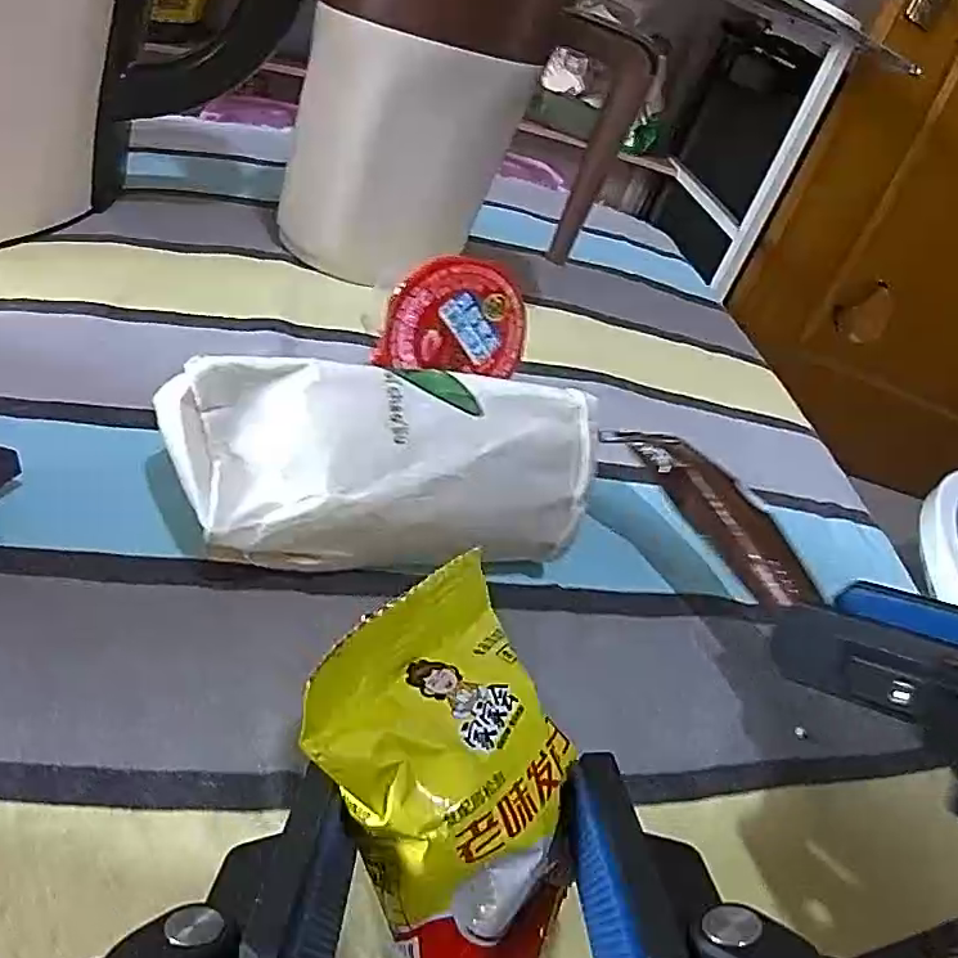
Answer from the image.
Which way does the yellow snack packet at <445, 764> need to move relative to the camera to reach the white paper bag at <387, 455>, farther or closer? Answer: Farther
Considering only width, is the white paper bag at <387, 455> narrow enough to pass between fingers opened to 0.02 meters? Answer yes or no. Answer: No
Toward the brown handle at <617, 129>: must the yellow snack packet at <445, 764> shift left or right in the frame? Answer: Right
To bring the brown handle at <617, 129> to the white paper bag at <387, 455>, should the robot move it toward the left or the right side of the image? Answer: Left
